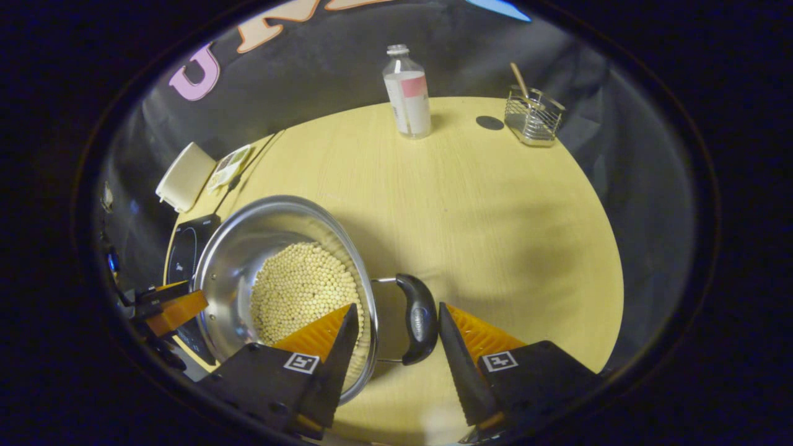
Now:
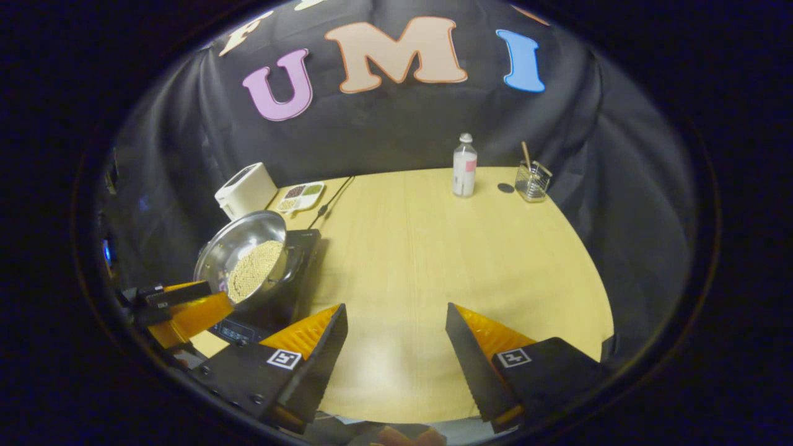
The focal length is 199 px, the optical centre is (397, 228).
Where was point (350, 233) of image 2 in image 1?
hidden
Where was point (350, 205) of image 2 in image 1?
[270, 169]
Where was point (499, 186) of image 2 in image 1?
[479, 119]
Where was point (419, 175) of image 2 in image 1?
[360, 113]
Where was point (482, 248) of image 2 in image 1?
[439, 231]
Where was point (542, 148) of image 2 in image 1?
[544, 80]
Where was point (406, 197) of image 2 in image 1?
[333, 147]
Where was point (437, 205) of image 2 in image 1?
[374, 153]
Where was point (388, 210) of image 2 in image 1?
[304, 171]
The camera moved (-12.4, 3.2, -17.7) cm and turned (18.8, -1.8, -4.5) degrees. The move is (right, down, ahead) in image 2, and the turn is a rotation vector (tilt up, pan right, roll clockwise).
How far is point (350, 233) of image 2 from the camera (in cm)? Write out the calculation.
Same point in image 1: hidden, so can't triangulate
Depth by eye ≈ 47.2 cm
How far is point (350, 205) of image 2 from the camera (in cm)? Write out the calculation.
Same point in image 1: (270, 169)
Lens distortion: too large to triangulate
Depth by eye ≈ 56.1 cm
